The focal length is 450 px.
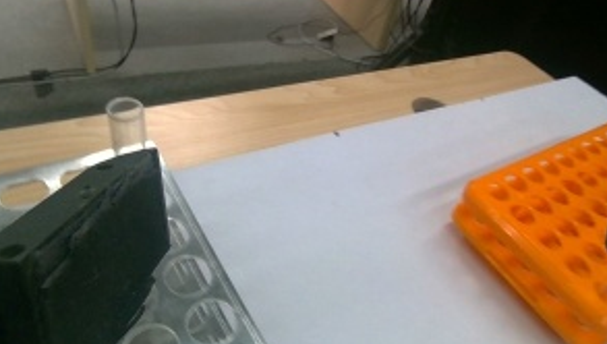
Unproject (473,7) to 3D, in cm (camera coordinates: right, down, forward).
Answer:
(55.3, -53.7, 140.3)

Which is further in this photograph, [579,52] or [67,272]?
[579,52]

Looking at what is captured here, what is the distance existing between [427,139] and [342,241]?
0.157 meters

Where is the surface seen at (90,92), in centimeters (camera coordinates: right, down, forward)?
(-66.3, -25.1, 144.8)

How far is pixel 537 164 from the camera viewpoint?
1.105 ft

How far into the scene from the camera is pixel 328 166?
1.202 ft

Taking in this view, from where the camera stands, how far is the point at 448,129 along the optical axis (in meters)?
0.436

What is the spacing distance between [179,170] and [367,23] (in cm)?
179.8

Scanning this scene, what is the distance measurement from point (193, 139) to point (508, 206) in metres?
0.256

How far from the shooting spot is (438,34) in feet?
4.882

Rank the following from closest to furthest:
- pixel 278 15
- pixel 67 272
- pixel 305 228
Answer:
pixel 67 272 → pixel 305 228 → pixel 278 15

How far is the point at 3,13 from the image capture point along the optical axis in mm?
1689

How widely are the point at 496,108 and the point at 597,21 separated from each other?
86.9cm

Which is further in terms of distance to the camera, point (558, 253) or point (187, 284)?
point (558, 253)

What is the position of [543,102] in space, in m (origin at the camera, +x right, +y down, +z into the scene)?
(0.286, -0.083, 0.510)

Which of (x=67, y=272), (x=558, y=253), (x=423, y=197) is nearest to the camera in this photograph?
(x=67, y=272)

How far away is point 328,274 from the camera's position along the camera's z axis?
29.3cm

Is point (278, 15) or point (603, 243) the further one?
point (278, 15)

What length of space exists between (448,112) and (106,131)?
12.68 inches

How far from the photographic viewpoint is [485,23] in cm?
141.1

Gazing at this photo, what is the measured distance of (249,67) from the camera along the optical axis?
1.698 meters

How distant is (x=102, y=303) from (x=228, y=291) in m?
0.123

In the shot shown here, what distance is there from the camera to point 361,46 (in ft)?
6.468
